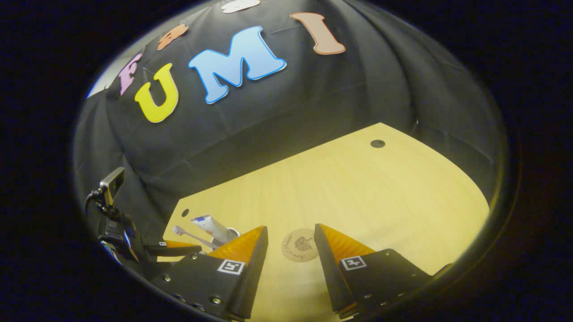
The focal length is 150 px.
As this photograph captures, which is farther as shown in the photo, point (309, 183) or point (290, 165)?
point (290, 165)

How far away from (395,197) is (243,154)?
22.81 inches

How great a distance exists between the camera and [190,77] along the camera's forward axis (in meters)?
0.39

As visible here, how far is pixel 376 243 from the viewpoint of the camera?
0.611 feet

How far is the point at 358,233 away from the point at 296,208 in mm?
164

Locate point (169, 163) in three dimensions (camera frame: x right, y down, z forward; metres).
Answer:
(-0.608, -0.069, 0.621)

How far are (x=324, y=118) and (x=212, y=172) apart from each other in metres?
0.59

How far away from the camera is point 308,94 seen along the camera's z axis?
460mm

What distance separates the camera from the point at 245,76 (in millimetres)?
414

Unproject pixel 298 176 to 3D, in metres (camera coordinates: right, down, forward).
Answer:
(0.051, 0.004, 0.455)

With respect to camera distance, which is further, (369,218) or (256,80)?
(256,80)

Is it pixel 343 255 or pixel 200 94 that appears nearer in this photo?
pixel 343 255

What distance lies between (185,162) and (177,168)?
73 millimetres

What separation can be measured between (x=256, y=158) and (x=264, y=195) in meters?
0.25

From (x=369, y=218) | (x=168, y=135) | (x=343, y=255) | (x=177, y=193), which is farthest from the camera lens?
(x=177, y=193)

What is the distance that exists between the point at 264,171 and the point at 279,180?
0.12 metres

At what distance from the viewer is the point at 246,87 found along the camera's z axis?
444mm

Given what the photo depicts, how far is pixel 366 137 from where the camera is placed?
1.563ft

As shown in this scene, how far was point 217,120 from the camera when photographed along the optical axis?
1.743 feet

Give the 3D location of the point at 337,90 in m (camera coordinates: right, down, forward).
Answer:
(0.212, -0.371, 0.452)

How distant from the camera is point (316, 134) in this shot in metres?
0.57

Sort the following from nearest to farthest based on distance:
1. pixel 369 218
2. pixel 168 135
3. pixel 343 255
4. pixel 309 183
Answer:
pixel 343 255 → pixel 369 218 → pixel 309 183 → pixel 168 135

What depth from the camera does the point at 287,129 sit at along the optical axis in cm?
55.0
